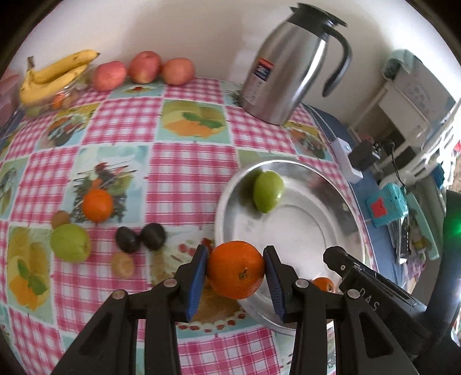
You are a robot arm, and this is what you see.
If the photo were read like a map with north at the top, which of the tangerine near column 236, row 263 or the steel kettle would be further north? the steel kettle
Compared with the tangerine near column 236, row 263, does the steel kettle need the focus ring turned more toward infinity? yes
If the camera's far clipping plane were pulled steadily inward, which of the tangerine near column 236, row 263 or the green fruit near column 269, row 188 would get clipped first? the green fruit
